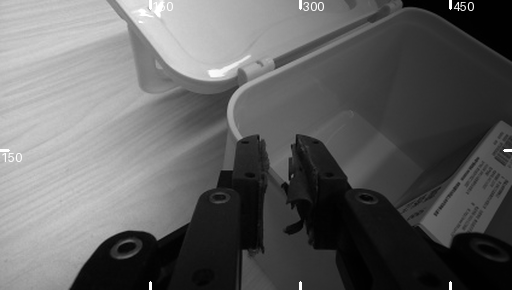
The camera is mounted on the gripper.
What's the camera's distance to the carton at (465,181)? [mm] 166
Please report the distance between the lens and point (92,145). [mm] 233
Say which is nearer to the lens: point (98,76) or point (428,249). point (428,249)
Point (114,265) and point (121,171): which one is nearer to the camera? point (114,265)
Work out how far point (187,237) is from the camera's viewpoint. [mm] 58
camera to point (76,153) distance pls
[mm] 227
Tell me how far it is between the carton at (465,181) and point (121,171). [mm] 257
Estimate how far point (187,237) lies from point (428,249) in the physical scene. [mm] 51
